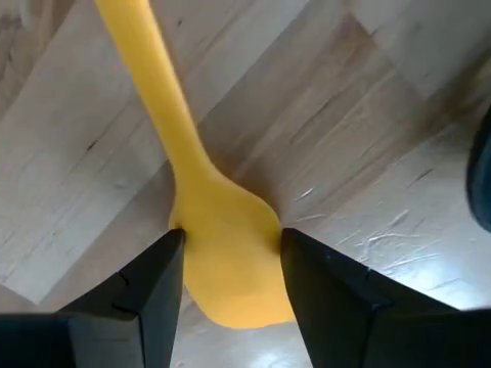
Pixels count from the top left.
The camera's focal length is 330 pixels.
The move that takes the tool tip to the yellow handle at (x=129, y=18), in its own frame, is 28 millimeters left, 65 millimeters up and 9 millimeters back.
